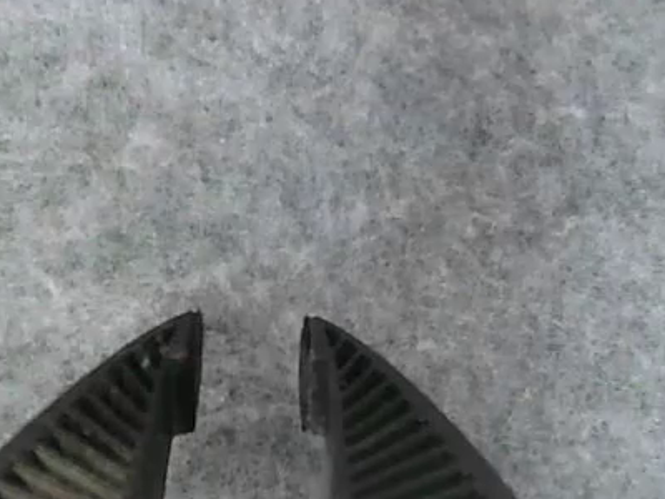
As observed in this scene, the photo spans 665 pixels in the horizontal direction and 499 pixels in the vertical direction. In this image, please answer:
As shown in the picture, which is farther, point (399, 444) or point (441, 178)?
point (441, 178)

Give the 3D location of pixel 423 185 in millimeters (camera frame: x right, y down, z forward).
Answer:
(17, -12, 144)

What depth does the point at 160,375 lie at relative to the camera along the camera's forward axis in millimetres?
109

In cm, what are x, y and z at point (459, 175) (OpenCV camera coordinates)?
(2.4, -1.4, 14.6)

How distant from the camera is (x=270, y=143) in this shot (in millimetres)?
139

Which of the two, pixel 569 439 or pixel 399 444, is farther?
pixel 569 439

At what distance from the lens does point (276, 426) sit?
0.453 feet

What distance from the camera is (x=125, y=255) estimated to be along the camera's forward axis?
13.4 centimetres

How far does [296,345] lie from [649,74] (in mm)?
89

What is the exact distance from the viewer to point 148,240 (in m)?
0.135

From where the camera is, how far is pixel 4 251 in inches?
5.12

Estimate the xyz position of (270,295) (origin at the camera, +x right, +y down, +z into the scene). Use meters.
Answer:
(-0.012, 0.008, 0.138)

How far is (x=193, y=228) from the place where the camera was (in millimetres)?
136

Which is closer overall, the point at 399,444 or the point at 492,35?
the point at 399,444

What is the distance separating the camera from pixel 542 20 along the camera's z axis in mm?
149

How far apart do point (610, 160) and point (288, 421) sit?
0.266ft

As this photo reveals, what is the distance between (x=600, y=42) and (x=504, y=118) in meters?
0.026

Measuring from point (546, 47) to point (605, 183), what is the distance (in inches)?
1.16

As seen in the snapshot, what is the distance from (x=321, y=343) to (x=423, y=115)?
5.1cm

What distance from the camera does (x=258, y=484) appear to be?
0.451 ft

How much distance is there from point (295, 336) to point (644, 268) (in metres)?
0.071
